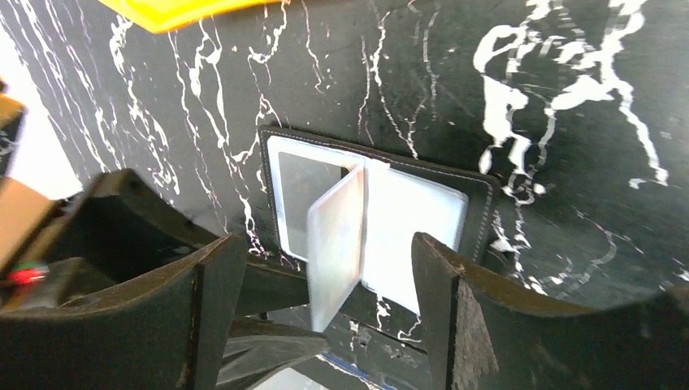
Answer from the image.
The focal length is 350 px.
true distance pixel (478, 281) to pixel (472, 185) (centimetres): 9.7
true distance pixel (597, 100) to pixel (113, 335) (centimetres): 17.1
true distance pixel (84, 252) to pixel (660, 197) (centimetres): 23.2
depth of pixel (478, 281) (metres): 0.089
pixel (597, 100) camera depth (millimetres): 137
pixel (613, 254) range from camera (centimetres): 15.8
